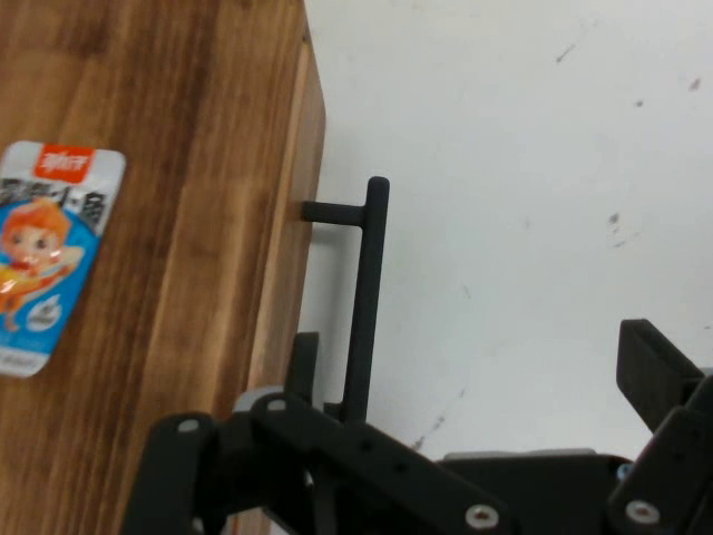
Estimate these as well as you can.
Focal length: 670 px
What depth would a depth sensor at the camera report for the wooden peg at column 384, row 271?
Not visible
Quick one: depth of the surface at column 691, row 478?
About 101 millimetres
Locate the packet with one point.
column 46, row 258
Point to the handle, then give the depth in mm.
column 363, row 300, 416 millimetres
